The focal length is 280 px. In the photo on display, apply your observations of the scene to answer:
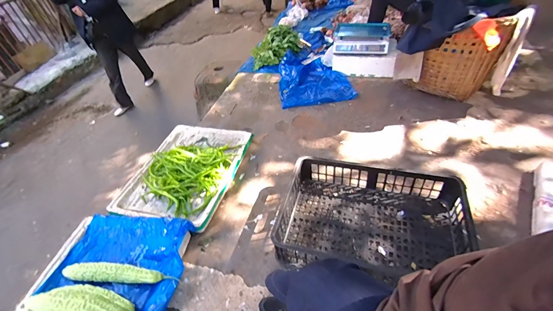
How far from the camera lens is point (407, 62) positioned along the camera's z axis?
57.07 inches

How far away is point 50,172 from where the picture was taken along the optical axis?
90.90 inches

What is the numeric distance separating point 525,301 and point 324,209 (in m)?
0.898

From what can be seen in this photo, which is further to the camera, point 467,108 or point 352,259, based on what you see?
point 467,108

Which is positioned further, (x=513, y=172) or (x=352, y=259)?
(x=513, y=172)

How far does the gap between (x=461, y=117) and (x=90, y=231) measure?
1.761 meters

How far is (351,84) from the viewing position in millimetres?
1760

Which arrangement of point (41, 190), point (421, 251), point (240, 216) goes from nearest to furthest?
point (421, 251), point (240, 216), point (41, 190)

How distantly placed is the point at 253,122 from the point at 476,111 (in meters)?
1.194

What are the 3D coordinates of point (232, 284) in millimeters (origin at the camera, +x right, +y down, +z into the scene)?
(-142, 419, 894)

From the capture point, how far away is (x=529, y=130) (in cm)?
134.5

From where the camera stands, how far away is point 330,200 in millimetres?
1105

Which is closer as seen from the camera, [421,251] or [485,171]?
[421,251]

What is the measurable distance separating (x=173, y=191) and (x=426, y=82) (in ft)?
4.622

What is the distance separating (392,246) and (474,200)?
411mm

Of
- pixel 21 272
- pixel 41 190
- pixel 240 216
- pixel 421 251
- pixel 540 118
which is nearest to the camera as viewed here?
pixel 421 251

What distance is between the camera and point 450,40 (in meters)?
1.290

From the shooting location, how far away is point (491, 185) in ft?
3.642

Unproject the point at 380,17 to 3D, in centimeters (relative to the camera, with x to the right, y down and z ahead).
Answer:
(82.8, -109.2, 218.9)

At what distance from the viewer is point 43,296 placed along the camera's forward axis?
2.664ft

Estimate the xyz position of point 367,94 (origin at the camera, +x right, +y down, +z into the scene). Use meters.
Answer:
(0.546, -0.363, 1.653)

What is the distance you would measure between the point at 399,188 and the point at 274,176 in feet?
1.692

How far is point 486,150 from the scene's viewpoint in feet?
4.096
